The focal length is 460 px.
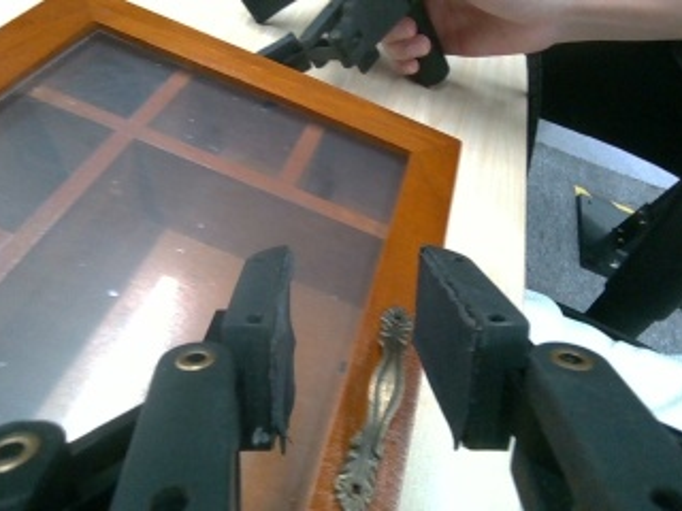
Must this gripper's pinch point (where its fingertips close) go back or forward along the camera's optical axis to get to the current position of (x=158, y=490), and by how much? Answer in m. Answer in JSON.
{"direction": "back", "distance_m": 0.066}

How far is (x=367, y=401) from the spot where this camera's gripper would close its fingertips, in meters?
0.041

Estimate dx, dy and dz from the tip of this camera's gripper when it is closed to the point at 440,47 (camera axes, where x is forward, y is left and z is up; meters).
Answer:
(0.220, -0.068, 0.156)

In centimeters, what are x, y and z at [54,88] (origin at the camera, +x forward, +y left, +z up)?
(19.0, 12.4, 7.2)

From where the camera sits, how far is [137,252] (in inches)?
6.61

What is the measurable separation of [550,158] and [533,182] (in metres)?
0.182

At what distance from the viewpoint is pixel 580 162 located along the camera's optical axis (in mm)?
1705

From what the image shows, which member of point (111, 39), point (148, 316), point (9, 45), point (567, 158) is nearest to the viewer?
point (148, 316)

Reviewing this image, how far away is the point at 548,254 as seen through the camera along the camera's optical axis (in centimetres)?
137.3

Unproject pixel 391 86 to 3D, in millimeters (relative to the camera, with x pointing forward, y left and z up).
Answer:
(346, -36, 126)

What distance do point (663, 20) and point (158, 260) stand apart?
319 millimetres

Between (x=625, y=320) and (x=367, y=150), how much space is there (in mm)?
392

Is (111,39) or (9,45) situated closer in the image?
(9,45)

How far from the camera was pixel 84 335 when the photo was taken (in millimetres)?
143

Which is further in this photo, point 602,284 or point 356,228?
point 602,284

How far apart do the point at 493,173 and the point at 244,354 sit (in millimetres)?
282

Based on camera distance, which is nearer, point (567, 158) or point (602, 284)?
point (602, 284)

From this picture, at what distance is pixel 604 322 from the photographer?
49.3cm

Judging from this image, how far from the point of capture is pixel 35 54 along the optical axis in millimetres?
190

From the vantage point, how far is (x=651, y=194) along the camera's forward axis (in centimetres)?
170.9

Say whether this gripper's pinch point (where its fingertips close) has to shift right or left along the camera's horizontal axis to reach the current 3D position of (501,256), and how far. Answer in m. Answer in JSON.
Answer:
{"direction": "right", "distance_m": 0.091}

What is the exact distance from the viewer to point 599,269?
1.383 m

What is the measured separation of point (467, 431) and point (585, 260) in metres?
1.472

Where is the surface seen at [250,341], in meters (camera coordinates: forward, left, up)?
(0.074, 0.015, -0.014)

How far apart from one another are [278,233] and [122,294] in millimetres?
64

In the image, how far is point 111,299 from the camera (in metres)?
0.157

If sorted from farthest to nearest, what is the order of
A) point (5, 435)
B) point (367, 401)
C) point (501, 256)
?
point (501, 256) > point (367, 401) > point (5, 435)
